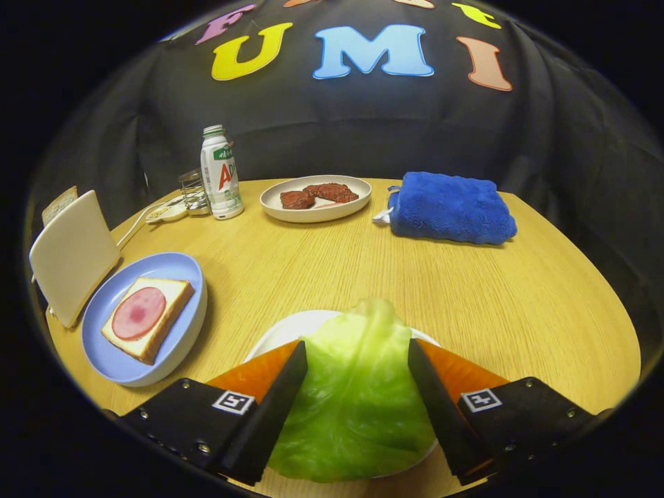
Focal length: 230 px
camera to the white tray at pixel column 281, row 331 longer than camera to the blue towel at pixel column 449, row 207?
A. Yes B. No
B. No
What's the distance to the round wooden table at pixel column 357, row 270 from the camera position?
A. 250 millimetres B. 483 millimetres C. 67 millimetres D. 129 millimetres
A. 250 millimetres
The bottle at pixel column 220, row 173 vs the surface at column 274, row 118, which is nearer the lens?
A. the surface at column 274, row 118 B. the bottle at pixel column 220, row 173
B. the bottle at pixel column 220, row 173
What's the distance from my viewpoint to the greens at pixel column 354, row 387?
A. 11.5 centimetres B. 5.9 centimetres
A. 11.5 centimetres
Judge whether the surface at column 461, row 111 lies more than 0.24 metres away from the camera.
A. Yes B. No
A. Yes
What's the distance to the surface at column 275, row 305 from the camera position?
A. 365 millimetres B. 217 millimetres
B. 217 millimetres
